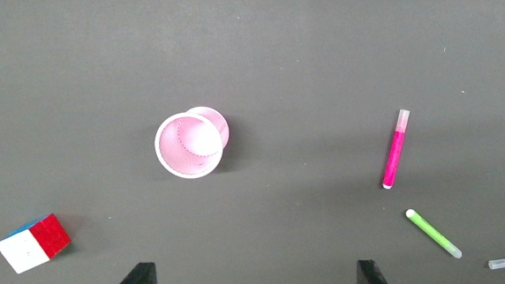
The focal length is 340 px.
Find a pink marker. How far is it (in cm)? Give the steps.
Location: (403, 115)
Edge pixels: (387, 188), (405, 110)
Size in pixels = √((405 - 387)² + (188 - 110)²) = 80 px
Real size ≈ 13.1 cm
Distance from the camera = focal length · real size / size in pixels = 340 · 13.1 / 80 = 55.7 cm
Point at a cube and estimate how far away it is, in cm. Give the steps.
Location: (33, 243)
Edge pixels: (23, 227), (45, 261)
Size in pixels = √((45 - 23)² + (261 - 227)²) = 40 px
Real size ≈ 6.5 cm
Distance from the camera = focal length · real size / size in pixels = 340 · 6.5 / 40 = 55.2 cm
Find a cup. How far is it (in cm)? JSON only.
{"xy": [192, 139], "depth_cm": 54.5}
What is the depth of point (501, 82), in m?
0.537
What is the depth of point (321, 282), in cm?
62.4
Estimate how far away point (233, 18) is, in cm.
50.6
